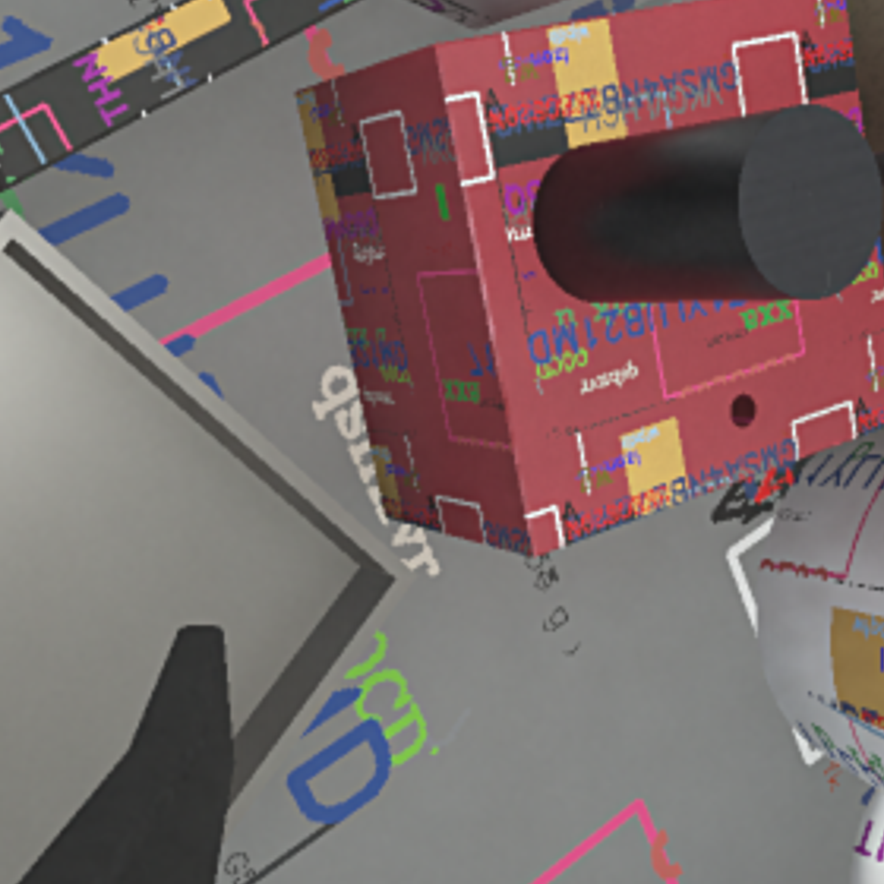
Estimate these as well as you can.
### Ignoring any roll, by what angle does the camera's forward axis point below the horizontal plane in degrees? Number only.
60

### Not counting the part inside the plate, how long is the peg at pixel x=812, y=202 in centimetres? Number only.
4

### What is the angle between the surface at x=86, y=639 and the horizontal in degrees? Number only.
0

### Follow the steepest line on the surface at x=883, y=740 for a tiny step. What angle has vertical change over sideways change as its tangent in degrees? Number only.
84

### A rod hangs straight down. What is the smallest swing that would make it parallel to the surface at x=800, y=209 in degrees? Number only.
90

